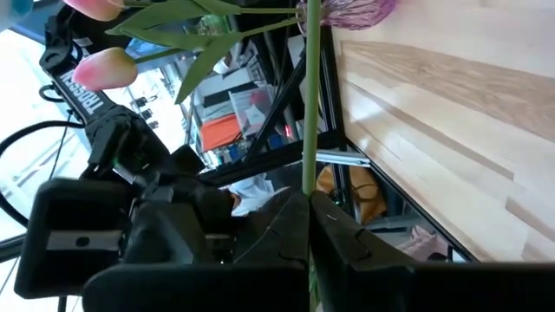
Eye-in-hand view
**I need to know: is the spot at x=490, y=21 nearer the camera than the spot at x=431, y=104 is?**
Yes

**Could you estimate how far the spot at x=299, y=250 is from the camera? Tell me briefly.**
63 mm from the camera.

**Find the distance between the spot at x=132, y=244 and the camera. Answer in a sentence.**
That's 151 mm.

**I'd like the distance from the camera to the spot at x=441, y=37. Tell me briefly.**
Roughly 275 mm.

